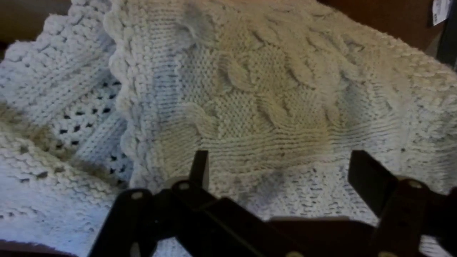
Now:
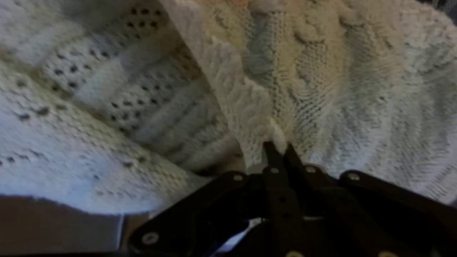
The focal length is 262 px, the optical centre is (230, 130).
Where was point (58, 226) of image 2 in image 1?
hidden
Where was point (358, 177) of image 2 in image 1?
on the gripper
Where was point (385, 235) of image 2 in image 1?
on the gripper
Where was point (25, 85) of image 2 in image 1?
[27, 150]
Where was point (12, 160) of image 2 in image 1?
[12, 215]
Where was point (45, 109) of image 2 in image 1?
[44, 173]
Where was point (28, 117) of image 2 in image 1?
[27, 180]
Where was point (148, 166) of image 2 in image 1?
hidden
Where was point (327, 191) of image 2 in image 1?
on the gripper
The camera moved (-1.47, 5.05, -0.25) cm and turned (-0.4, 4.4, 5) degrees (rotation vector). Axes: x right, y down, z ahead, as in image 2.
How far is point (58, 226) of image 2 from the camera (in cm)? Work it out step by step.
Match in image 1: hidden, so can't triangulate
Depth: about 83.2 cm
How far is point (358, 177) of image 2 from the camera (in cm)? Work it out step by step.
Match in image 1: it moves with the camera, so can't triangulate
Depth: about 11.9 cm
